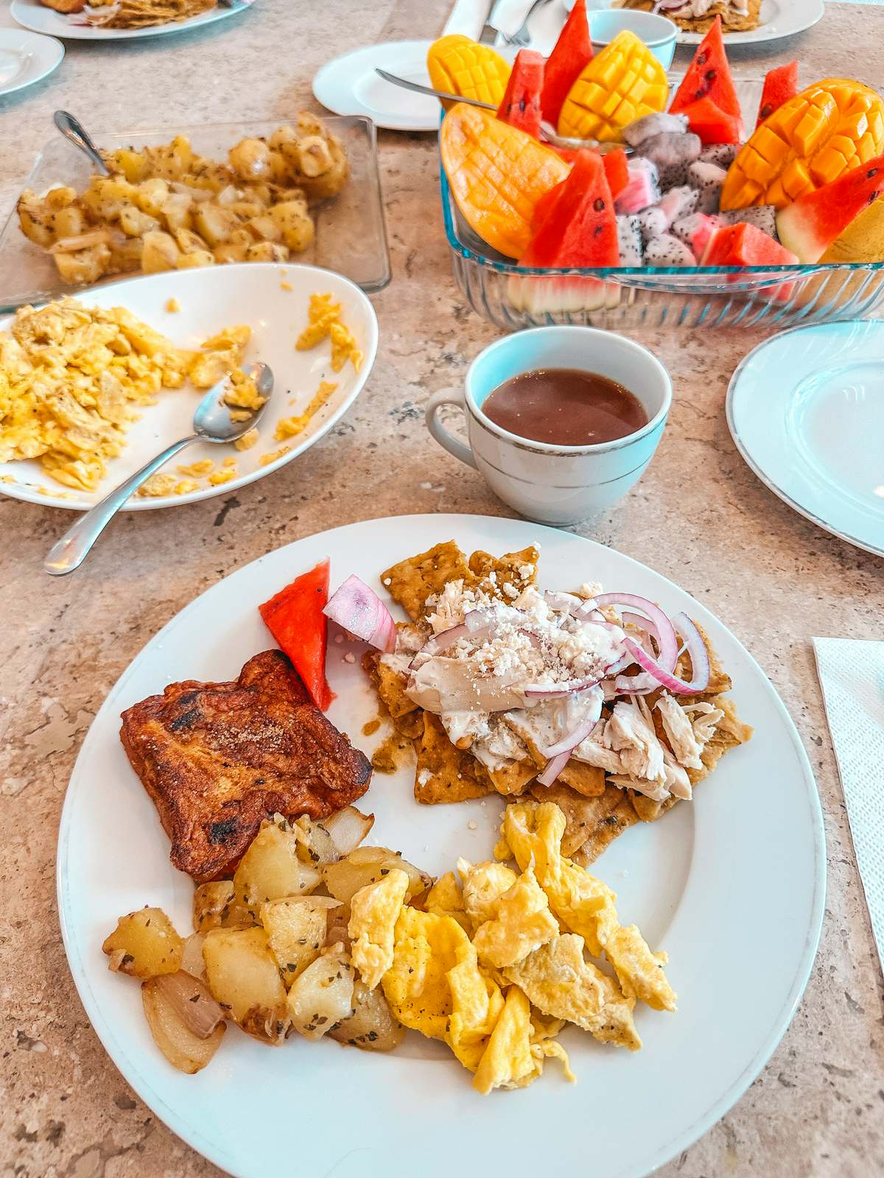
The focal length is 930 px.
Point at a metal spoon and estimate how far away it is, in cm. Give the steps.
Location: (488, 107)
Edges: (375, 72), (630, 154)
Span in pixels = sqrt((630 - 375)^2 + (154 - 72)^2) = 268 px
Real span ≈ 16.5 cm
Distance from the camera = focal length * real span / span in pixels = 930 * 16.5 / 268 = 57.3 cm
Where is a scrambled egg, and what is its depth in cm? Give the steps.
Location: (507, 956)
Edges: (349, 930), (665, 979)
Span in pixels = sqrt((665 - 349)^2 + (979 - 930)^2) = 320 px
Real span ≈ 10.2 cm
Distance from the camera = focal length * real span / span in pixels = 930 * 10.2 / 320 = 29.6 cm
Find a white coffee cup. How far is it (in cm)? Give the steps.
Location: (549, 463)
Edges: (446, 449), (669, 394)
Span in pixels = sqrt((669 - 446)^2 + (449 - 394)^2) = 230 px
Real span ≈ 10.0 cm
Distance from the camera = focal length * real span / span in pixels = 930 * 10.0 / 230 = 40.4 cm
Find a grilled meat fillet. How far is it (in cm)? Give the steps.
Location: (239, 761)
Edges: (141, 780), (347, 740)
Span in pixels = sqrt((347 - 141)^2 + (780 - 740)^2) = 210 px
Real span ≈ 7.5 cm
Distance from the camera = focal length * real span / span in pixels = 930 * 7.5 / 210 = 33.2 cm
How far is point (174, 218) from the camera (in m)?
0.570
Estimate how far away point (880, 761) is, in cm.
35.6
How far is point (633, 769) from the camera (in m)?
0.331
